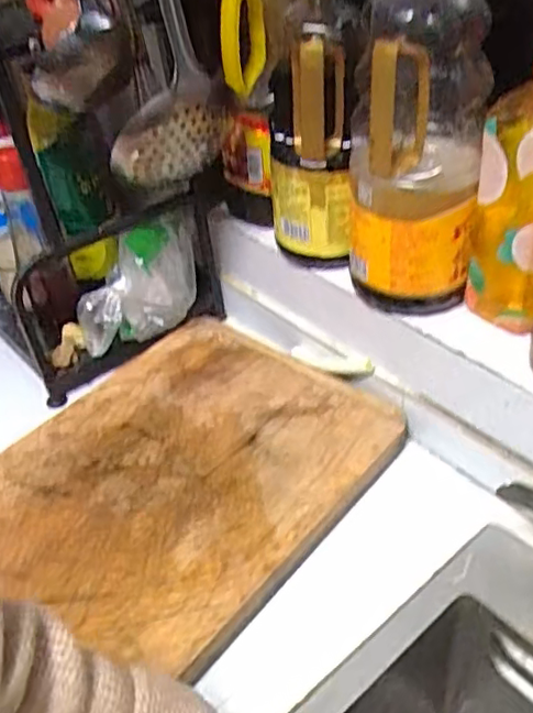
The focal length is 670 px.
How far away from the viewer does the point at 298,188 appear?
606 mm

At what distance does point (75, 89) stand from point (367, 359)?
34.7 cm

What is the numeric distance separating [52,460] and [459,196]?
1.367 feet

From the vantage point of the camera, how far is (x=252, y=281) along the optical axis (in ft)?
2.442

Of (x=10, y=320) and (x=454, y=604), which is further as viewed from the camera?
(x=10, y=320)

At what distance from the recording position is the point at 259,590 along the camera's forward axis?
19.66 inches

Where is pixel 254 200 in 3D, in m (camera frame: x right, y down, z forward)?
(-0.013, -0.169, 0.735)

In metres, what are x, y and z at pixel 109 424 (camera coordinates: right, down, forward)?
(-0.147, 0.063, 0.639)

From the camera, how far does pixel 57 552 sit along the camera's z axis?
536 millimetres

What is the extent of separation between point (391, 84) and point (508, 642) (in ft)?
1.394

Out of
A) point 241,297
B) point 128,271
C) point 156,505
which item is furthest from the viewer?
point 241,297

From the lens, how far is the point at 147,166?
0.593 metres

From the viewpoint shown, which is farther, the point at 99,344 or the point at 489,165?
the point at 99,344

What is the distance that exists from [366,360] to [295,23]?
308 millimetres

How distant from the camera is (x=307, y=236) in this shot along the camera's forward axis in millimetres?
633

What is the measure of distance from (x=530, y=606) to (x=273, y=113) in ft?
1.582

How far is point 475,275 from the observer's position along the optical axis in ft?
1.899

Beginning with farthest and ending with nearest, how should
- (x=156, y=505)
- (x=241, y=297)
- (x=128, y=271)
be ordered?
(x=241, y=297), (x=128, y=271), (x=156, y=505)

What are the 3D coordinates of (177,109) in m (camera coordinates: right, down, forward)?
(-0.073, -0.203, 0.559)

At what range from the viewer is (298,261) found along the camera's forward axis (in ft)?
2.189

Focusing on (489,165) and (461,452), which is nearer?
(489,165)

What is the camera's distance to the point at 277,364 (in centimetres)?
69.1

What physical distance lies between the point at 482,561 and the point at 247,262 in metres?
0.391
